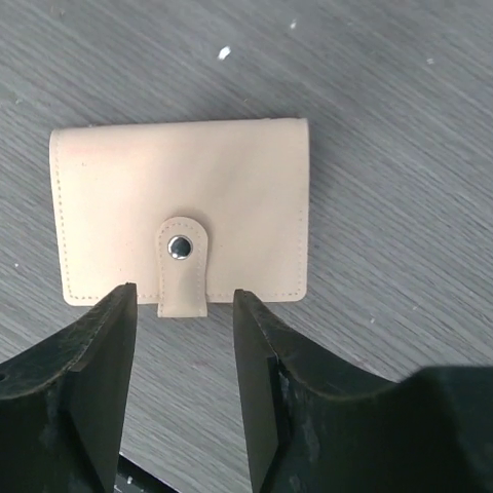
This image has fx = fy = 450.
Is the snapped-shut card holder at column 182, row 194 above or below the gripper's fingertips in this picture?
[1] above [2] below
1

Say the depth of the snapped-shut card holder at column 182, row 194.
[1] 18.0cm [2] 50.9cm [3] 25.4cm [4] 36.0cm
1

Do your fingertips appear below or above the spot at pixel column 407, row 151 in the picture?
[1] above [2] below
2

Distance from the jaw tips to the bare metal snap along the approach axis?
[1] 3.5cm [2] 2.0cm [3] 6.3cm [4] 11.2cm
1

